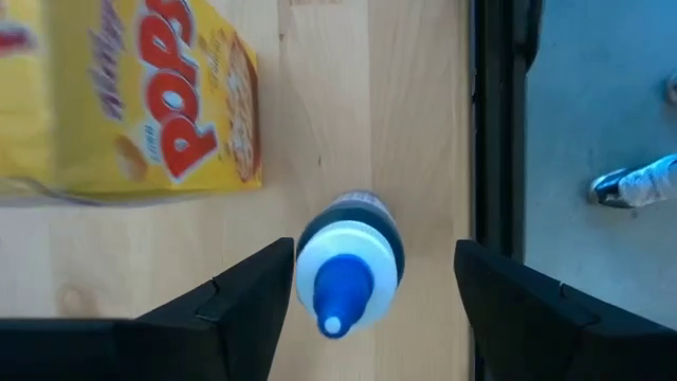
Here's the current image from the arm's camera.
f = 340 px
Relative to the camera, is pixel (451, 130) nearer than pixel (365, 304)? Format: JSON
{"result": false}
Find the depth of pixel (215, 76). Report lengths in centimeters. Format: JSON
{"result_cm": 13.1}
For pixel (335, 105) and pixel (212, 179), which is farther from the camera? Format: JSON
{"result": "pixel (335, 105)"}
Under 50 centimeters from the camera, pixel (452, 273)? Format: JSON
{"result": true}
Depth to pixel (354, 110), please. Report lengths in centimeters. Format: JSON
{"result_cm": 18.1}
